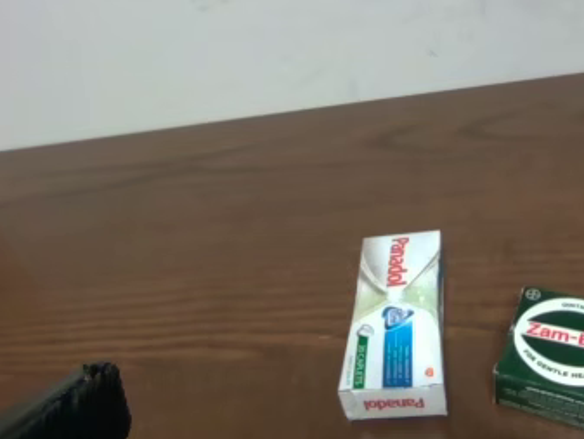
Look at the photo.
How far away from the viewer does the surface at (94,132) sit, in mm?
The depth is 677 millimetres.

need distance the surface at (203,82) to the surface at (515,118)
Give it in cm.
Approximately 33.0 centimetres.

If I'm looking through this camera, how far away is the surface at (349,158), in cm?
Looks like 50.6 centimetres.

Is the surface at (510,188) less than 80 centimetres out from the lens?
yes

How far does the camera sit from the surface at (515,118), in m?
0.498 metres, roughly.

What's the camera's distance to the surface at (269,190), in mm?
The depth is 494 millimetres.

